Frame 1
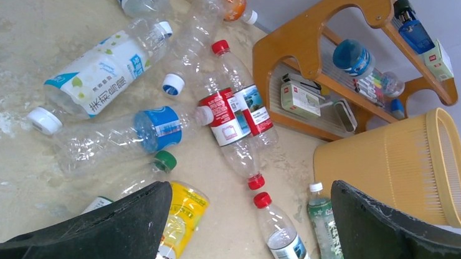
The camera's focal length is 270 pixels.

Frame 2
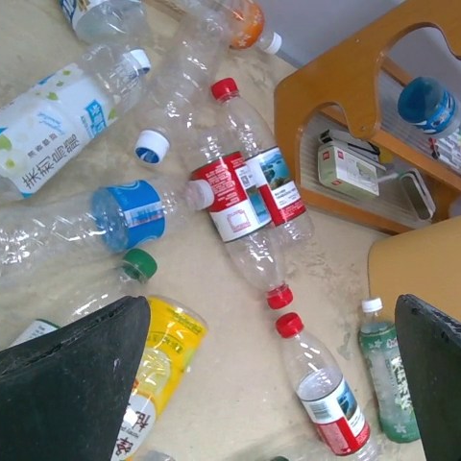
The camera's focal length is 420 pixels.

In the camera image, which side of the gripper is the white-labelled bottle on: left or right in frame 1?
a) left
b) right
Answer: a) left
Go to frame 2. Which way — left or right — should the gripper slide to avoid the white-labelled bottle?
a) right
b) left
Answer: a) right
